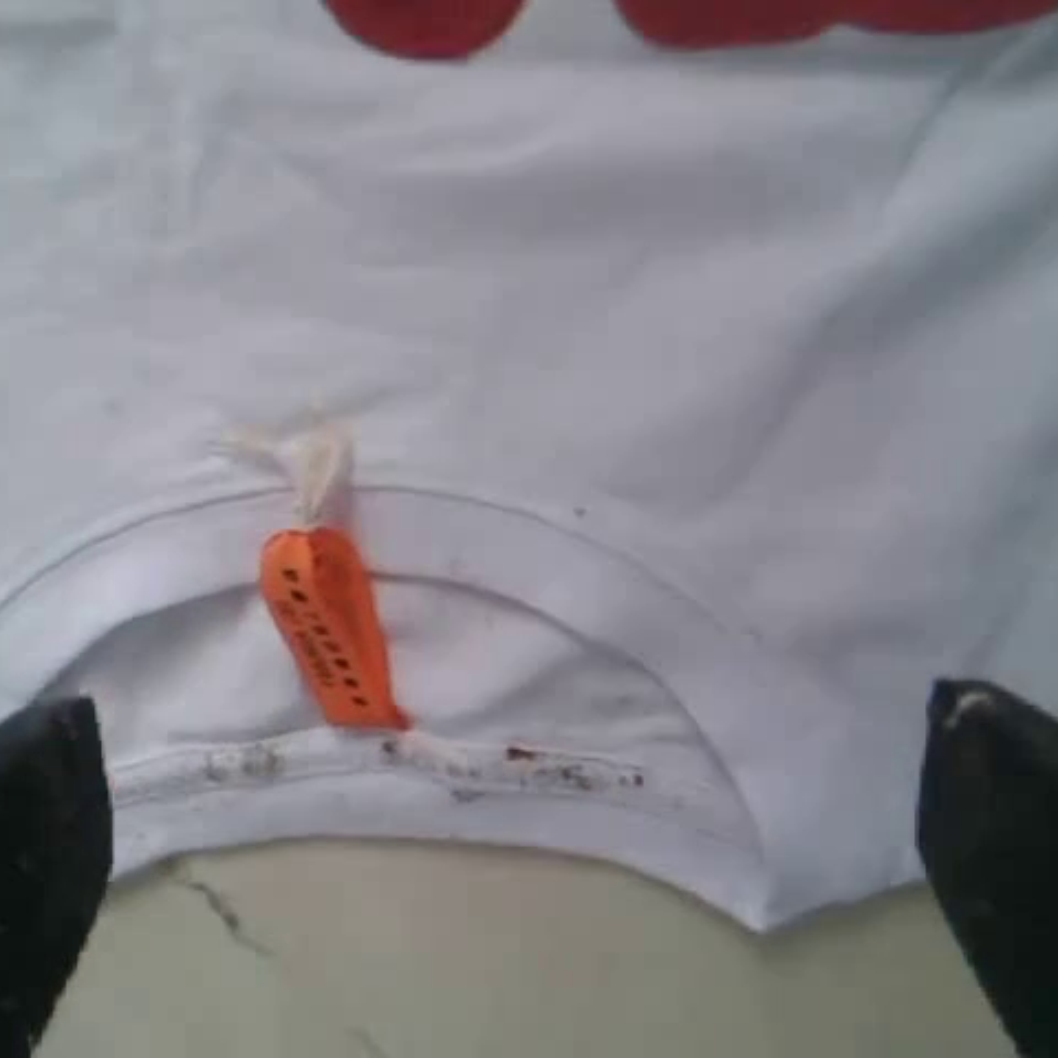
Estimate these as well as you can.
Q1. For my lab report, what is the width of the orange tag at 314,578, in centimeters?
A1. roughly 1.7cm

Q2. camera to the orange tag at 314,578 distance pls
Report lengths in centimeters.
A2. roughly 20.2cm

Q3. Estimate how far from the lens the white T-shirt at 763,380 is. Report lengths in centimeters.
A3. roughly 19.8cm

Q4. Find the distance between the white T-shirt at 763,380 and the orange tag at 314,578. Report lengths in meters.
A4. roughly 0.090m

